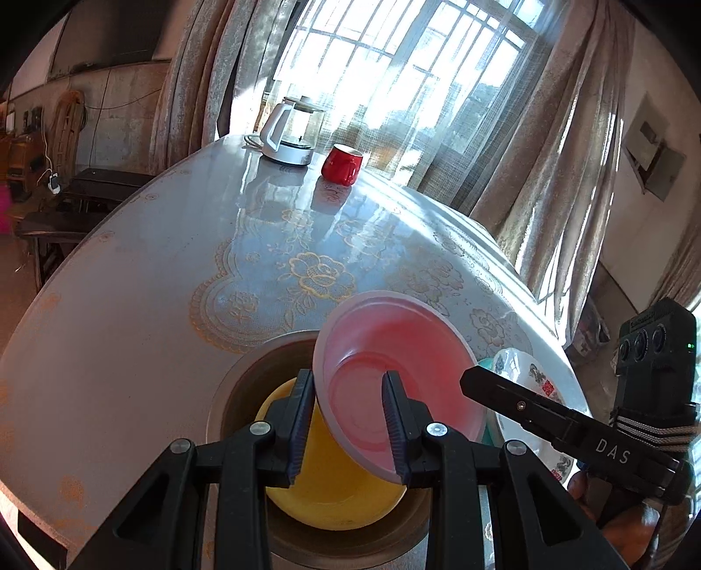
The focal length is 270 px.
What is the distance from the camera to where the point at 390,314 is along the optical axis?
17.2 centimetres

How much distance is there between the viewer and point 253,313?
0.263 m

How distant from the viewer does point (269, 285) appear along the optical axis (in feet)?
0.980

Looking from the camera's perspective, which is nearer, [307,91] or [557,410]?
[557,410]

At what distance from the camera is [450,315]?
0.405m

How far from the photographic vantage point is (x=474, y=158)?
98.4 centimetres

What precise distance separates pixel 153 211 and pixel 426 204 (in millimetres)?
743

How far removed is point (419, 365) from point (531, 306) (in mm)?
619

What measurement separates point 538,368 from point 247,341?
0.387m

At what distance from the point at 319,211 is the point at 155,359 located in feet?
1.238

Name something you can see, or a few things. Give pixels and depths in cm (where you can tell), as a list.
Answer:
- glossy table [145, 307]: 21.1 cm
- window [394, 75]

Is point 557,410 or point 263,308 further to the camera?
point 263,308

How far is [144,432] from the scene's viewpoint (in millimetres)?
143

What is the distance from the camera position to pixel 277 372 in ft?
0.620

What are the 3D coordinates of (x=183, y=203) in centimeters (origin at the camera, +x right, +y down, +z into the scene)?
(-25.8, -16.0, 34.1)

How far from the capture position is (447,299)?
43.2 cm

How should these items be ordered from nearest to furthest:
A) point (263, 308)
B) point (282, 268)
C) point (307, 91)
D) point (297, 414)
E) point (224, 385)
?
point (297, 414) → point (224, 385) → point (263, 308) → point (282, 268) → point (307, 91)

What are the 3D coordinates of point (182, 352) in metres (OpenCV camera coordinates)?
(-0.145, 0.041, 0.202)
